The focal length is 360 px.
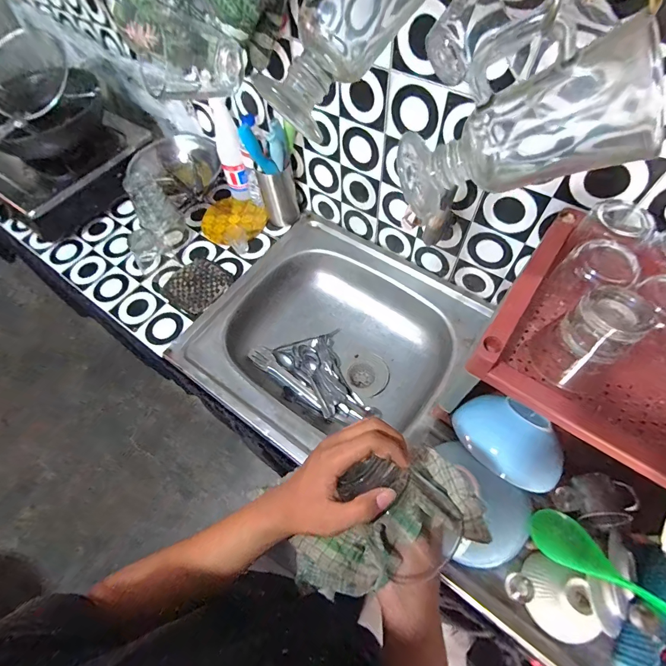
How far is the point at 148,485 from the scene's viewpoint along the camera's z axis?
1565 millimetres

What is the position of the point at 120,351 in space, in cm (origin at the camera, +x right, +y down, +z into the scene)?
(-111.1, 9.5, 187.5)

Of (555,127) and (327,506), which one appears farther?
(327,506)

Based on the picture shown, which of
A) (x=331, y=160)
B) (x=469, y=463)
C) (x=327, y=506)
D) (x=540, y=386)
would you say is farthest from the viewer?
(x=331, y=160)

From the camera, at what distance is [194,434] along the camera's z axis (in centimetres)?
163.4

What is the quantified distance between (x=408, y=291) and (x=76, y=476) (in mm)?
1613

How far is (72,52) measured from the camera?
114.1cm

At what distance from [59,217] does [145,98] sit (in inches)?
18.42

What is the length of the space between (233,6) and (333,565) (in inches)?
29.33

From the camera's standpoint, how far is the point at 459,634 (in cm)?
116.7

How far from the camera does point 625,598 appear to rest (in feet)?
1.583

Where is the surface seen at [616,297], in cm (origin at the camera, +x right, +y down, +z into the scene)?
(30.0, -3.7, 37.9)

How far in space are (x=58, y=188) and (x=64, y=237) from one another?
0.138 metres

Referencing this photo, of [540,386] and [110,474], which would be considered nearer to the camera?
[540,386]

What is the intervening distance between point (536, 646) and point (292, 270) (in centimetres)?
83.6

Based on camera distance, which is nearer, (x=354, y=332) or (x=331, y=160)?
(x=331, y=160)

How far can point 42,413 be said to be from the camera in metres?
1.739

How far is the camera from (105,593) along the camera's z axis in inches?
13.61

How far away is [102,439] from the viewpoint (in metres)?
1.651

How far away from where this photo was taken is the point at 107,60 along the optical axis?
1006 millimetres

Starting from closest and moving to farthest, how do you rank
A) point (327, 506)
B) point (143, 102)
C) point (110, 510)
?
point (327, 506) → point (143, 102) → point (110, 510)

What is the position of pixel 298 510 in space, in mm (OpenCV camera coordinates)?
(-31, 162, 327)

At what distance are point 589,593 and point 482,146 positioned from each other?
594mm
